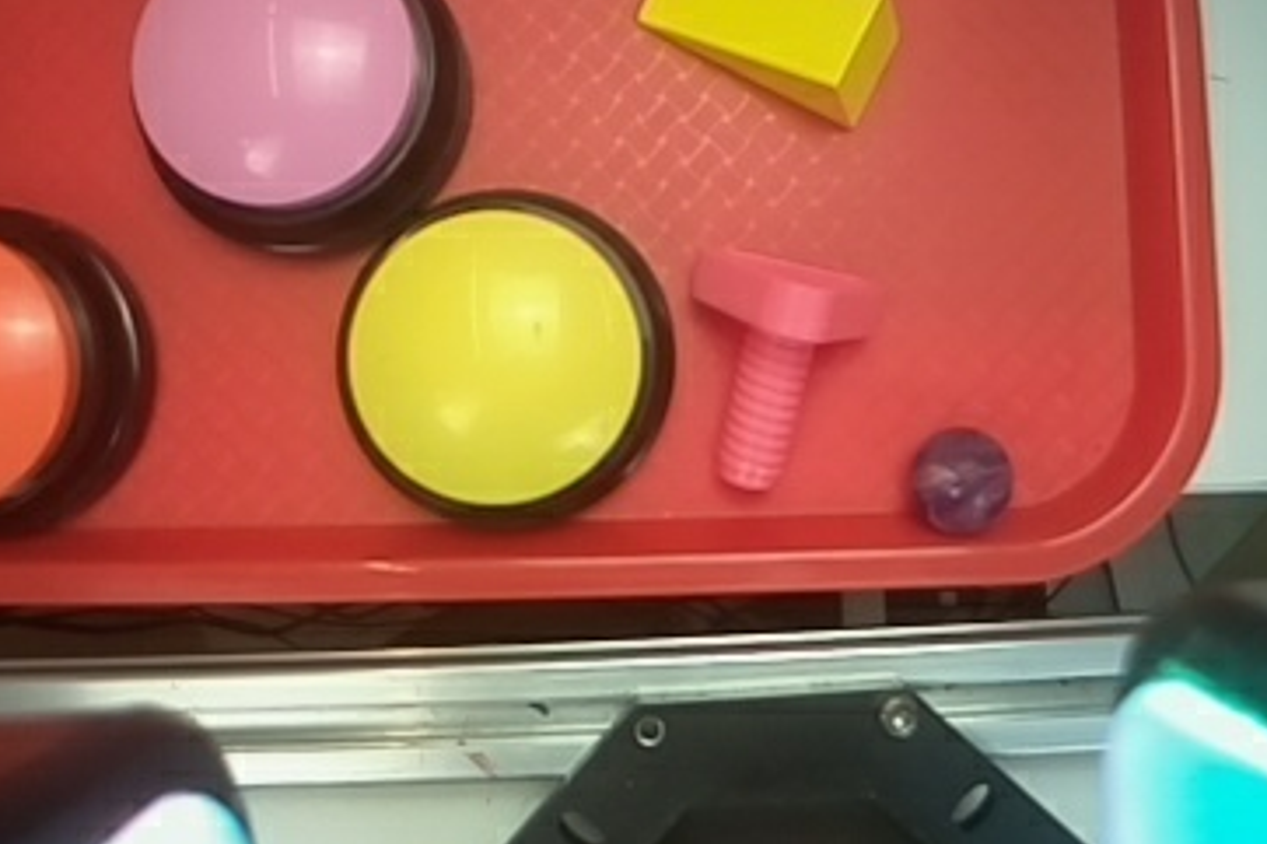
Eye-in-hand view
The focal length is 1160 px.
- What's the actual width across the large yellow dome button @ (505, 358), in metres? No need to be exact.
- roughly 0.08m
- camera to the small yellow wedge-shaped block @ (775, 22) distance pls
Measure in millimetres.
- roughly 294mm
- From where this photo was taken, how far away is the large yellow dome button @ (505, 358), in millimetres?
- roughly 276mm
